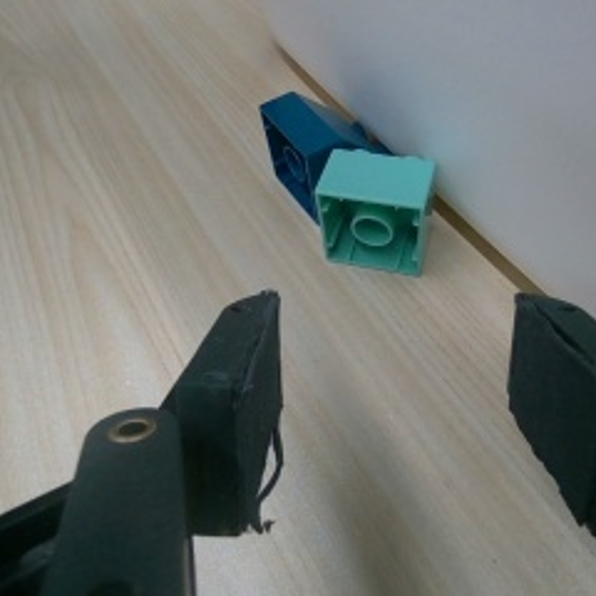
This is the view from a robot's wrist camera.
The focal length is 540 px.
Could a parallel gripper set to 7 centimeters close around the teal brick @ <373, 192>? yes
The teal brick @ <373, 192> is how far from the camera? 15.1 centimeters
